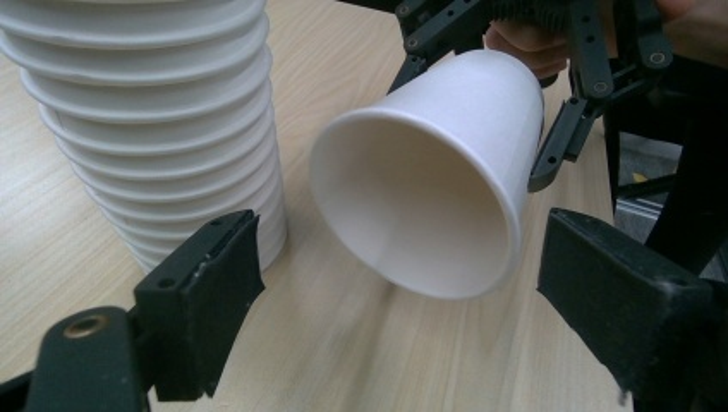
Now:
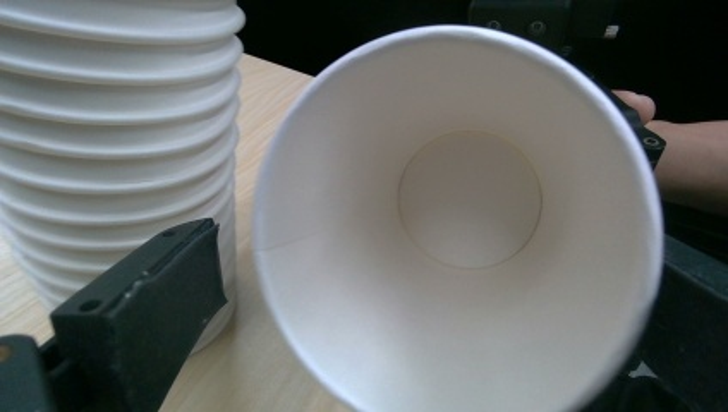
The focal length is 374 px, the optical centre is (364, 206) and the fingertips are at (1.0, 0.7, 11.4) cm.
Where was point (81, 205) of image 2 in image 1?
[145, 164]
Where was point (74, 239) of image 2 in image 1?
[144, 193]
